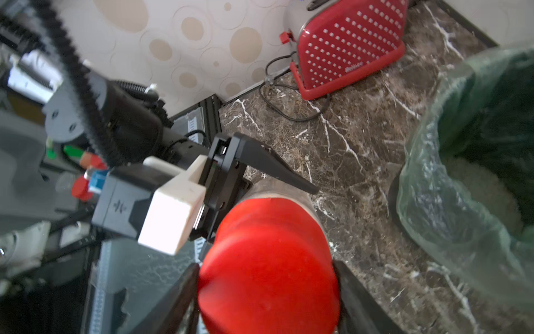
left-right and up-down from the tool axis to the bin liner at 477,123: right by 298 mm, up by 20 mm
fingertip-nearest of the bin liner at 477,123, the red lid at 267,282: red lid
